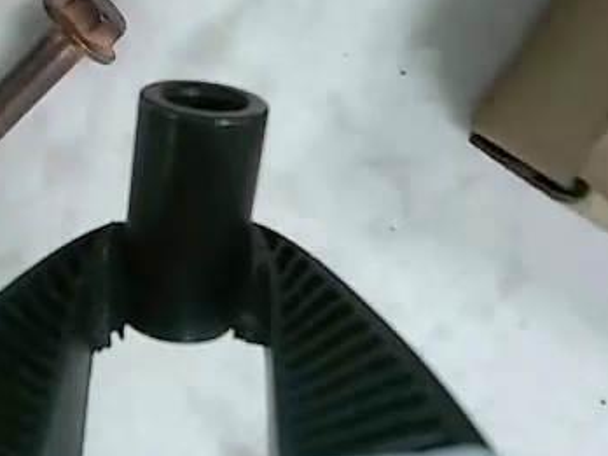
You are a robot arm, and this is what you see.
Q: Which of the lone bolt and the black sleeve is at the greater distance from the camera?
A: the lone bolt
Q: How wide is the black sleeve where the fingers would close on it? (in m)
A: approx. 0.018 meters
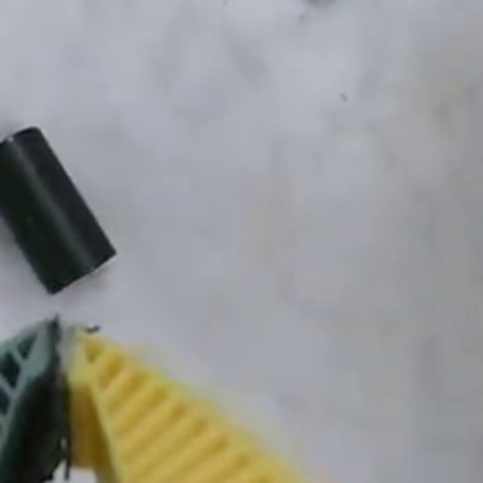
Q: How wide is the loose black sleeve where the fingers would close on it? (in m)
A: approx. 0.017 meters
